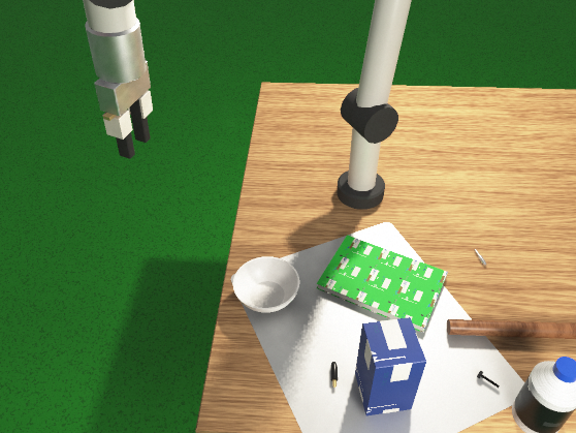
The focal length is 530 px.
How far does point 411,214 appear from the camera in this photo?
1.070m

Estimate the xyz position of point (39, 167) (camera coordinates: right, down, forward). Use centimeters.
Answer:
(-118.7, -23.2, 252.4)

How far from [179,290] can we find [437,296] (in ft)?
4.194

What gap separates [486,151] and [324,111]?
405mm

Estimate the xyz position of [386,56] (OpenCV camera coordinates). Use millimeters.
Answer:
(164, -265, 870)

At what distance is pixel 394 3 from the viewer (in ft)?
2.667

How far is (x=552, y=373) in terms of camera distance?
685 millimetres

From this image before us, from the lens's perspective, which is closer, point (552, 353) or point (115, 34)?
point (115, 34)

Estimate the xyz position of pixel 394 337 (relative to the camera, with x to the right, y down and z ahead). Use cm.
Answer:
(14.3, 16.2, 70.9)

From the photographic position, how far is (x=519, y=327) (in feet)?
2.776

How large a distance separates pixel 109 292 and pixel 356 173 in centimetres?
129.2

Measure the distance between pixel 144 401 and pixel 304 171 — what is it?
38.59 inches

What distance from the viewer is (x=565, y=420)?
708 millimetres

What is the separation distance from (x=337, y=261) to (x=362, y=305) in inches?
3.85

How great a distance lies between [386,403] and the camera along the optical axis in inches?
29.56

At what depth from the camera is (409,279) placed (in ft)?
3.055

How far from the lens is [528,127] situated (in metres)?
1.283

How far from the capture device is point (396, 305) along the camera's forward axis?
0.892m

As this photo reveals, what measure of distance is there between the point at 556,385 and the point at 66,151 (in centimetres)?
247.4
